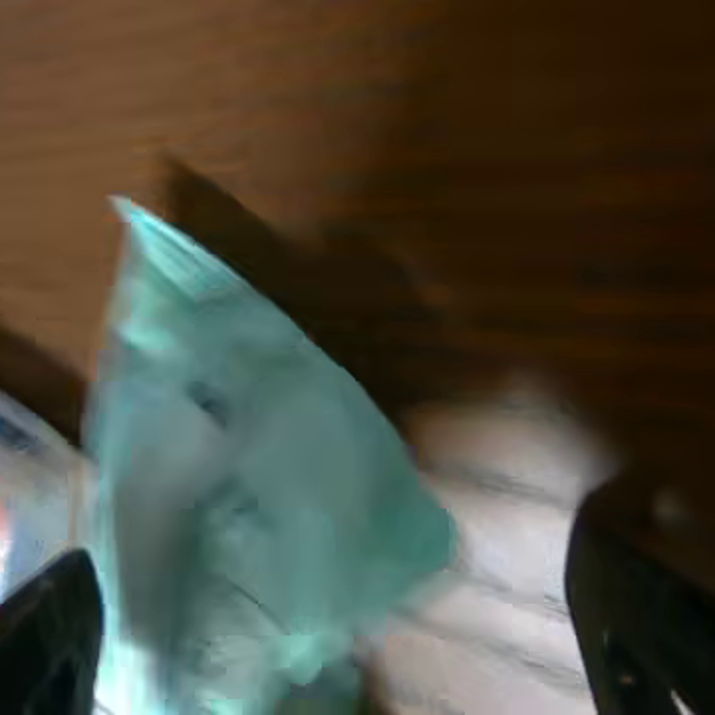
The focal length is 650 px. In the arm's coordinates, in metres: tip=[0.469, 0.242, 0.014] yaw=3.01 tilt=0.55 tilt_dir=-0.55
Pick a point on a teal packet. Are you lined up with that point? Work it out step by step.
Teal packet: pixel (243, 477)
Spot straight below the gripper: (314, 591)
Error right in the picture: about -0.004 m
Error up in the picture: about 0.022 m
Picture right, in the arm's axes = (cos(yaw), sin(yaw)) = (cos(3.01), sin(3.01)) = (-0.991, 0.131)
Picture up, in the arm's axes = (-sin(yaw), cos(yaw)) = (-0.131, -0.991)
Move = error right * picture right + error up * picture up = -0.004 * (-0.991, 0.131) + 0.022 * (-0.131, -0.991) = (0.001, -0.022) m
Goal = tip + move = (0.469, 0.242) + (0.001, -0.022) = (0.470, 0.220) m
Length of the move = sqrt(0.001^2 + (-0.022)^2) = 0.022 m
Lined up (within 0.02 m)? 0.022 >= 0.02, so no
